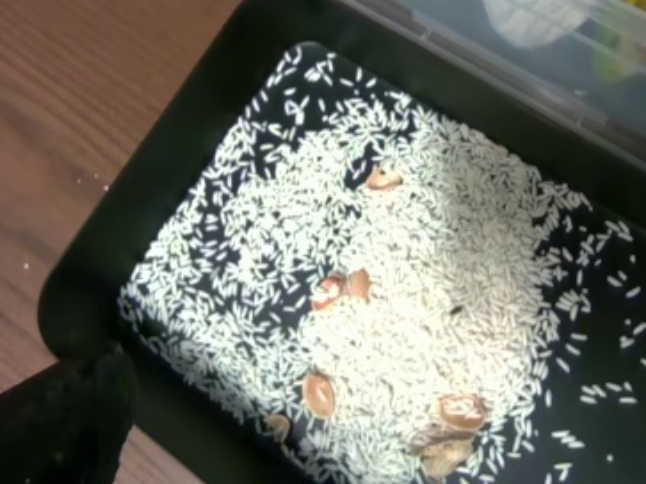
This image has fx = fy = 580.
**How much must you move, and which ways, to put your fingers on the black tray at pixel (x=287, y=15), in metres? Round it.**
left by 0.05 metres, up by 0.02 metres, forward by 0.21 metres

